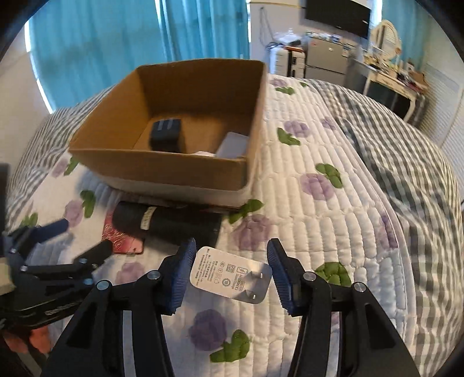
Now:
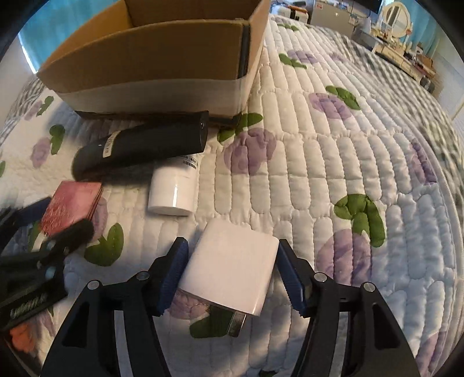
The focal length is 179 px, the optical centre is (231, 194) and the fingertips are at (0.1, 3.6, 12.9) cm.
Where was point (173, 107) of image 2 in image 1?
[192, 198]
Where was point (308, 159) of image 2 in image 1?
[296, 238]
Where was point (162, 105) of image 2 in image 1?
[184, 197]
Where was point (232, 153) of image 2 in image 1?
[240, 234]
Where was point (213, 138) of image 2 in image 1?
[225, 220]
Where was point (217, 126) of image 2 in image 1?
[228, 210]
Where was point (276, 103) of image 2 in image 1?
[273, 190]
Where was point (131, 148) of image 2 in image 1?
[164, 228]
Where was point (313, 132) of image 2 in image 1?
[301, 215]
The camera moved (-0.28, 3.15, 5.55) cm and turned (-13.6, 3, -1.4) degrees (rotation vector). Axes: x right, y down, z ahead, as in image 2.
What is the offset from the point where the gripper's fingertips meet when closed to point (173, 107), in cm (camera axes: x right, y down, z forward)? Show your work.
In image 1: (192, 198)
Lens distortion: too large to triangulate
Depth by eye ≈ 13.0 cm
Right of the camera ≈ -4.9 cm
Down from the camera ≈ -7.3 cm
From the fingertips = (right, down, depth) - fingertips = (-4.9, -7.3, 13.0) - (0.1, 3.6, 12.9) = (-5.0, -10.9, 0.1) cm
Is that point where the fingertips would close? no
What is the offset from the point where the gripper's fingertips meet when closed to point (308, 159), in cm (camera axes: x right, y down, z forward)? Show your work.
In image 1: (296, 238)
Lens distortion: too large to triangulate
Depth by eye ≈ 12.4 cm
Right of the camera ≈ 5.8 cm
Down from the camera ≈ -2.6 cm
From the fingertips = (right, down, depth) - fingertips = (5.8, -2.6, 12.4) - (0.1, 3.6, 12.9) = (5.7, -6.2, -0.5) cm
Is that point where the fingertips would close? no
